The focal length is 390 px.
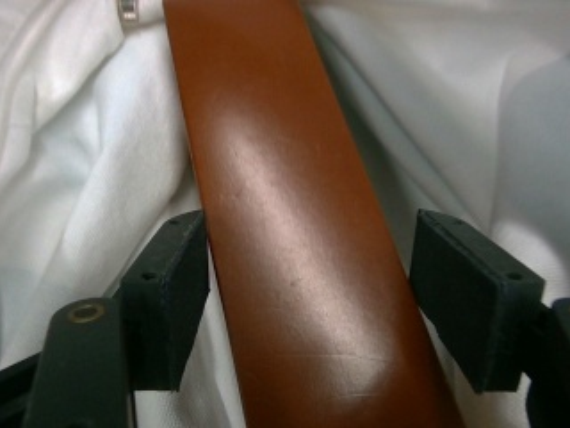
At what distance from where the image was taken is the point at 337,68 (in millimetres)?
169

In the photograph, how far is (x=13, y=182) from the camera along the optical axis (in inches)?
5.30

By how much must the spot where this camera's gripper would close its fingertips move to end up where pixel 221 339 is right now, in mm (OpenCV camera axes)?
(-29, 37, 22)

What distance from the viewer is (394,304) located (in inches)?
3.53

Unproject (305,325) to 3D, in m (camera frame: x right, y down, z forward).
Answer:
(0.005, 0.025, 0.087)

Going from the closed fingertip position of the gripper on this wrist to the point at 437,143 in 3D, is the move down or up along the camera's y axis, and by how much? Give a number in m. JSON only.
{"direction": "up", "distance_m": 0.033}

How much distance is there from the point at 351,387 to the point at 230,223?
4.6 centimetres

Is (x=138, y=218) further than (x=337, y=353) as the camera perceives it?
Yes

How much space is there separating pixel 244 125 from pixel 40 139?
9.8cm

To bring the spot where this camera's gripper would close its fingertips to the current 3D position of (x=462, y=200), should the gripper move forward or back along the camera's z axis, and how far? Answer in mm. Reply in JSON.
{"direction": "forward", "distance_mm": 29}

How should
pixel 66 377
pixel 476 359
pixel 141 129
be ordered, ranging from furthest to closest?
pixel 141 129 → pixel 476 359 → pixel 66 377

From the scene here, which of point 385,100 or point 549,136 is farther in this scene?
point 385,100

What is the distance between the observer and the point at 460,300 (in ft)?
0.261

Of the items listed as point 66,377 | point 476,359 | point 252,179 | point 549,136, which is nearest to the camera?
point 66,377

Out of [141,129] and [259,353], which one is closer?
[259,353]

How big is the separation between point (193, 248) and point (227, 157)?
0.029 meters

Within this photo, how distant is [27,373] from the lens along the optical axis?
2.46 inches

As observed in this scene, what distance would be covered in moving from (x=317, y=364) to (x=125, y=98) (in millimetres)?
121

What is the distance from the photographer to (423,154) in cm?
15.5

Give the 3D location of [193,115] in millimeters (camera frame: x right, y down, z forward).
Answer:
(-26, -28, 109)

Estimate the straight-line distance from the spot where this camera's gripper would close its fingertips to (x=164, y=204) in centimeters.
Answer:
6.6

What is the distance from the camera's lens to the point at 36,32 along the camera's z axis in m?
0.152

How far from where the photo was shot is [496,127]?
5.36 inches

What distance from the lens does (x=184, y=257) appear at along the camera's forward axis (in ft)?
0.258

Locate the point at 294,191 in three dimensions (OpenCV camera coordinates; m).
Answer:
(0.002, -0.006, 0.098)

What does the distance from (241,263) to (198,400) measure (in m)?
0.066
